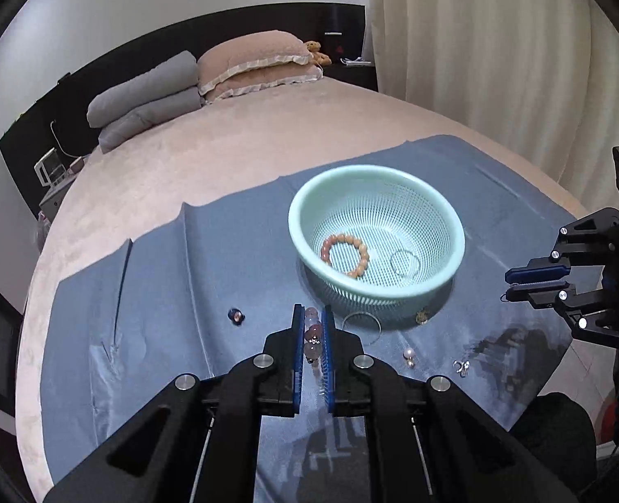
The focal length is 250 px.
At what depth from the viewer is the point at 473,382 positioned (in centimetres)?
20.0

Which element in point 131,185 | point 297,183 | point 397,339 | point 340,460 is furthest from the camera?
point 131,185

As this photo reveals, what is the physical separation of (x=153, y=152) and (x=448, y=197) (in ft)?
2.753

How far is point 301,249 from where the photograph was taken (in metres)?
0.239

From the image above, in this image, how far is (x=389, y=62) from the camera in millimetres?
1154

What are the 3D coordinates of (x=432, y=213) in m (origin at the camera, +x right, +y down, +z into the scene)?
(0.158, -0.049, 0.295)

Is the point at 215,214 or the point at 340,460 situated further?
the point at 215,214

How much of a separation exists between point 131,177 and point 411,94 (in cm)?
146.9

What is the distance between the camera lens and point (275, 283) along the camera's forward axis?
30.1 cm

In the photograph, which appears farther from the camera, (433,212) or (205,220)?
(205,220)

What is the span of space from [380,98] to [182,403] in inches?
41.73

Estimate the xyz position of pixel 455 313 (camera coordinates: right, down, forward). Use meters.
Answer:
(0.172, 0.073, 0.254)

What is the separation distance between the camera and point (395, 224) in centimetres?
34.9

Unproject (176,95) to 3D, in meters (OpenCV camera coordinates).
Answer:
(-0.634, -0.744, 0.906)

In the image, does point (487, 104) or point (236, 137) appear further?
point (487, 104)

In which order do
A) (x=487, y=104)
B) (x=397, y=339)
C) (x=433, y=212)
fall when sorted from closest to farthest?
(x=397, y=339) → (x=433, y=212) → (x=487, y=104)

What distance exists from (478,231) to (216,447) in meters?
0.419

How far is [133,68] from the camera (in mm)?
877

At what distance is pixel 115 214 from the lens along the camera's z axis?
454mm

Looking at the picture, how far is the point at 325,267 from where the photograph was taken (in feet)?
0.737

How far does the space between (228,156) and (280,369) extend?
1.854 ft

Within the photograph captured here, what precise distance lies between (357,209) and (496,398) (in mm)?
312

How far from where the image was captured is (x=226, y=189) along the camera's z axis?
0.447 meters
